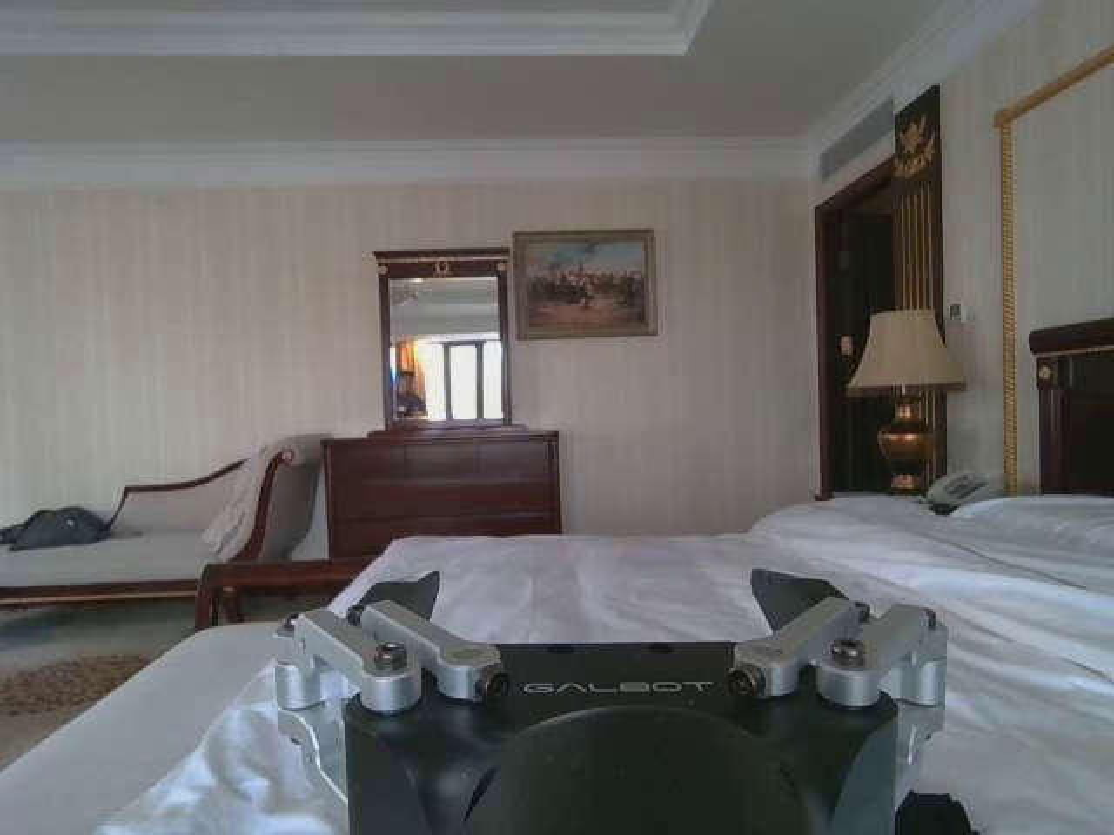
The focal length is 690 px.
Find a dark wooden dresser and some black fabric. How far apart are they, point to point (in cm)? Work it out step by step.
Dark wooden dresser: at (446, 482), depth ≈ 338.1 cm
Black fabric: at (67, 526), depth ≈ 340.7 cm
Gap in the image plane ≈ 192.0 cm
Depth gap = 340.7 - 338.1 = 2.6 cm
Total distance = √(gap in the image plane² + depth gap²) = √(192.0² + 2.6²) = 192.0 cm
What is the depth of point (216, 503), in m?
3.67
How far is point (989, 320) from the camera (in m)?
2.53
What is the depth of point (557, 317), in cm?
386.3
